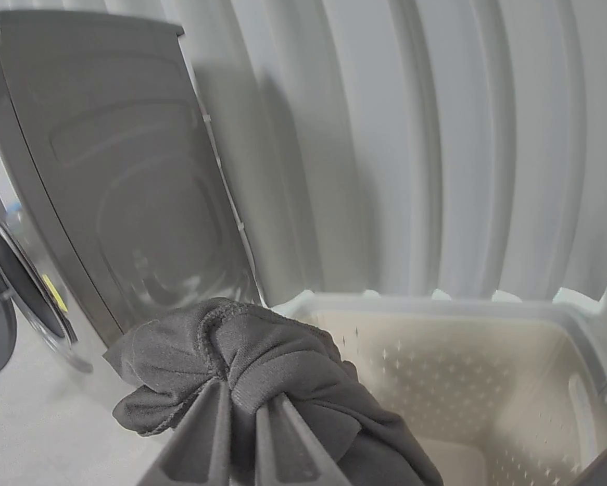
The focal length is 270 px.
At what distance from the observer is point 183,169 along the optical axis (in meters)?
0.434

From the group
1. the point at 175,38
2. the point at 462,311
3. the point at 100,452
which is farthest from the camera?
the point at 100,452

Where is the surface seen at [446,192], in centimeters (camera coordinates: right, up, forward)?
(35.8, 12.0, 64.9)

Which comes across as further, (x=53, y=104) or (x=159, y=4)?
(x=159, y=4)

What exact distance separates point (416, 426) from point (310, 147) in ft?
2.061

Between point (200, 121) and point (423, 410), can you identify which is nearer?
point (423, 410)

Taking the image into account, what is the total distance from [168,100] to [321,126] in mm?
356

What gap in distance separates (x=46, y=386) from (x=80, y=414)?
28.3 centimetres

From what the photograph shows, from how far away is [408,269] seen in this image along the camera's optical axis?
2.439 feet

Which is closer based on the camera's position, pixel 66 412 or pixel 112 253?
pixel 112 253

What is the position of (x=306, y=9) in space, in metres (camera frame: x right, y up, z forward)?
(0.036, 0.529, 0.501)

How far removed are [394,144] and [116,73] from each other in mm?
574

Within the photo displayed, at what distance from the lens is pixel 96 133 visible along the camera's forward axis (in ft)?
0.873

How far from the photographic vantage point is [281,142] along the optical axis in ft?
2.205

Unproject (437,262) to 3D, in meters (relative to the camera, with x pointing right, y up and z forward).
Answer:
(0.374, -0.053, 0.740)

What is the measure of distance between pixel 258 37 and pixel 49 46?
0.486m

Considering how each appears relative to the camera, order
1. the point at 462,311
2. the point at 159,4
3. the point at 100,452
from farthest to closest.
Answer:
the point at 159,4 → the point at 100,452 → the point at 462,311

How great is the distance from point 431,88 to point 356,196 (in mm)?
320

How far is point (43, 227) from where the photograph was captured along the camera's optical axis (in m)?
0.206

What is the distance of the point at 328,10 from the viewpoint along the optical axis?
0.518 metres

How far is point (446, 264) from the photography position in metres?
0.731

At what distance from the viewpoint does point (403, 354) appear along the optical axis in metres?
0.381

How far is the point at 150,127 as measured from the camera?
1.176 feet
